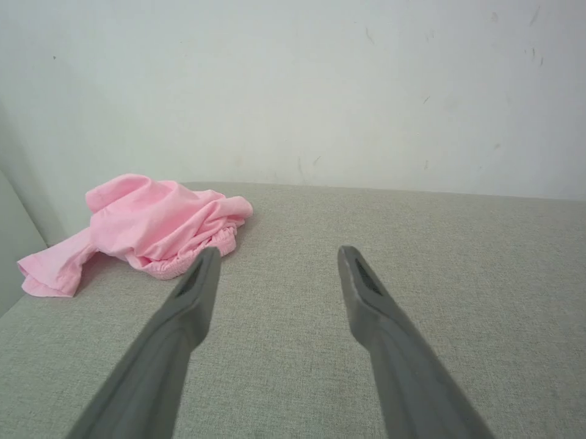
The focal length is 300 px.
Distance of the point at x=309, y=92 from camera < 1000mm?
Yep.
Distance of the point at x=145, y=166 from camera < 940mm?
Yep.
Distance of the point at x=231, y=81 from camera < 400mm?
Nope.
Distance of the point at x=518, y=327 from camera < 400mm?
Yep.
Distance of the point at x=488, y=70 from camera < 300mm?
Nope.
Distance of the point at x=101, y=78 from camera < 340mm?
Nope.
